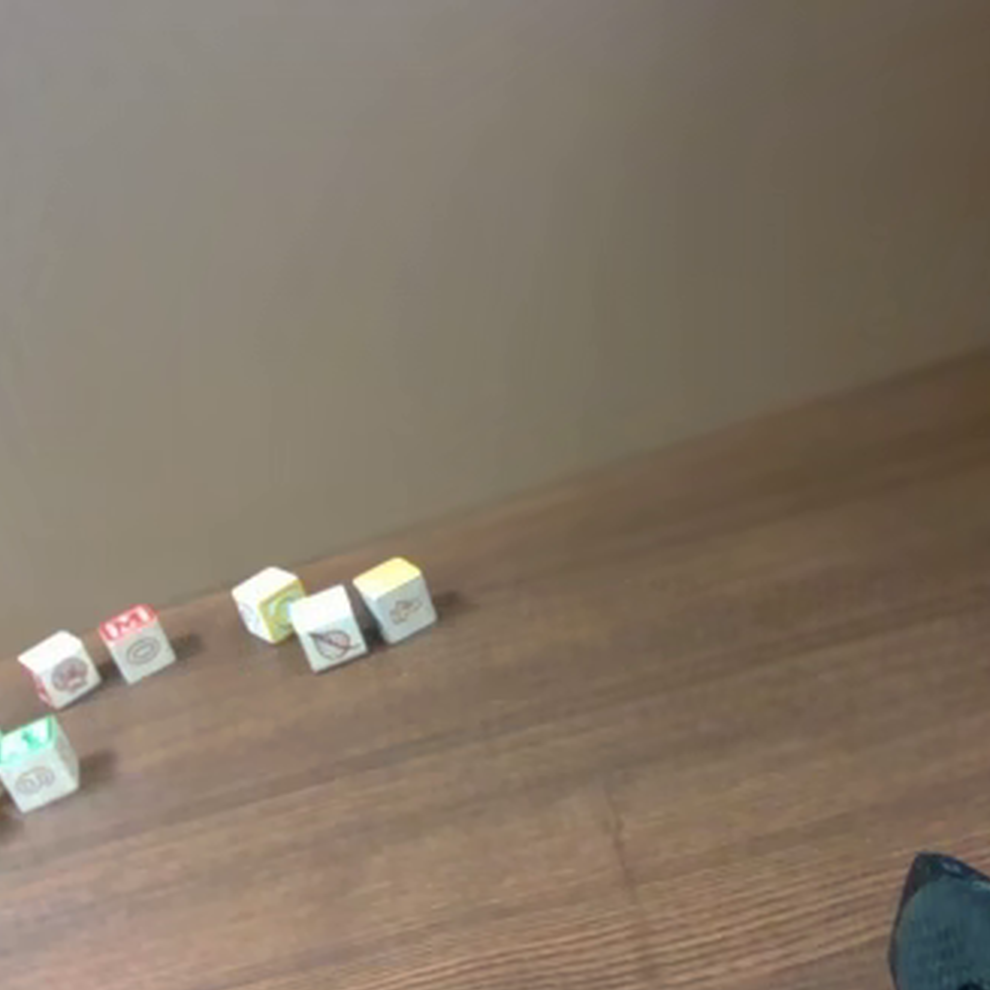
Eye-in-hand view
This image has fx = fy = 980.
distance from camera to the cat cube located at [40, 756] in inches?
18.6 inches
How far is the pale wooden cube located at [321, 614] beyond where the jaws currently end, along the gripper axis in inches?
14.8 inches
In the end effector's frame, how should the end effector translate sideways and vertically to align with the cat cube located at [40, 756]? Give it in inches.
left by 7.4 inches; down by 8.7 inches
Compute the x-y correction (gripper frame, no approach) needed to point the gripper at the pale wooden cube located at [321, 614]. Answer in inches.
left by 2.2 inches; down by 6.9 inches
